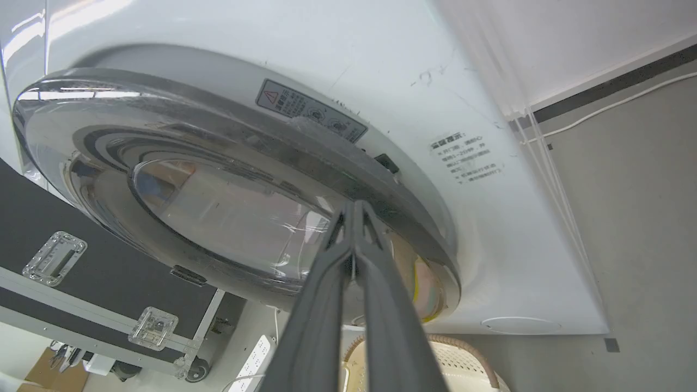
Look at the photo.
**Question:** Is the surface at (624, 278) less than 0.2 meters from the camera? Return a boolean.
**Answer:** false

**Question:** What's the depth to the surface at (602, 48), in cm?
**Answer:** The surface at (602, 48) has a depth from the camera of 53.9 centimeters.

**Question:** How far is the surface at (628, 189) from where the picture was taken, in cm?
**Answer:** In this image, the depth of the surface at (628, 189) is roughly 49.0 centimeters.

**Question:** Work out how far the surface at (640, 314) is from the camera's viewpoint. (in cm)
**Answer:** The distance between the lens and the surface at (640, 314) is 38.7 centimeters.

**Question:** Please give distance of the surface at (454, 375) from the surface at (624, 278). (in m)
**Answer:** The Euclidean distance from the surface at (454, 375) to the surface at (624, 278) measures 0.337 meters.

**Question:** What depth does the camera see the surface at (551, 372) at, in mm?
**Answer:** The surface at (551, 372) is at a depth of 421 millimeters.

